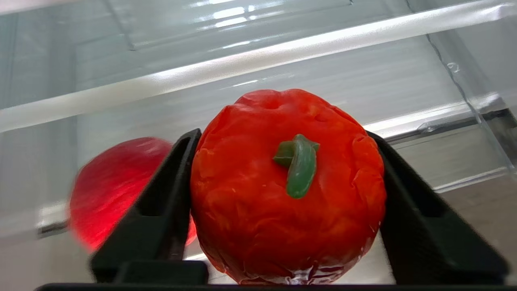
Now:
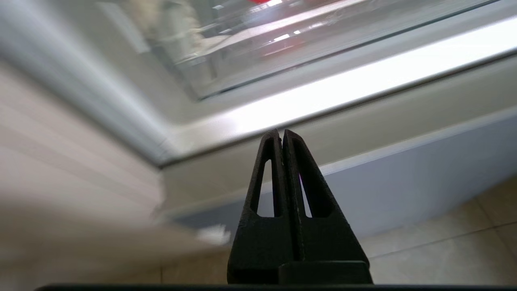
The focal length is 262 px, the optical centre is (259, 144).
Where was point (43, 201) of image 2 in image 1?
out of view
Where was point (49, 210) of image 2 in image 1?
out of view
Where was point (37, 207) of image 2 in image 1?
out of view
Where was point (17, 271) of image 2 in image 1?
out of view
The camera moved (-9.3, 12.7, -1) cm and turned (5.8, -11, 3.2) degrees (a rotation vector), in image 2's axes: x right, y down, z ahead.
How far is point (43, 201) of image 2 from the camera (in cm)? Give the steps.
Match in image 1: out of view, so can't triangulate
Depth ≈ 38.3 cm
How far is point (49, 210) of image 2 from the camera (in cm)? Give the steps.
Match in image 1: out of view, so can't triangulate
Depth ≈ 41.3 cm
